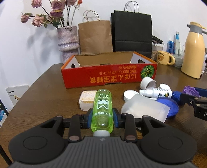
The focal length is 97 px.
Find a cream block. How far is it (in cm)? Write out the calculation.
Location: (85, 98)
Edge pixels: (84, 111), (89, 90)
Apparent span = sqrt((89 - 84)^2 + (111 - 90)^2) = 22 px
Actual span ≈ 5.0 cm
Depth = focal length * actual span / apparent span = 97 * 5.0 / 22 = 22.0 cm
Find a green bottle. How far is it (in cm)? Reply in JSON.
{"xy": [102, 107], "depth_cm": 14.0}
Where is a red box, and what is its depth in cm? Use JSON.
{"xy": [108, 76], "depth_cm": 30.2}
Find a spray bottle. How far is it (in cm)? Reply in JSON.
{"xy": [156, 93], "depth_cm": 22.6}
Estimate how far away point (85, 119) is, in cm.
10.1
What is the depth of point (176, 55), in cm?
52.2
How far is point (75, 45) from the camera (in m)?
0.52
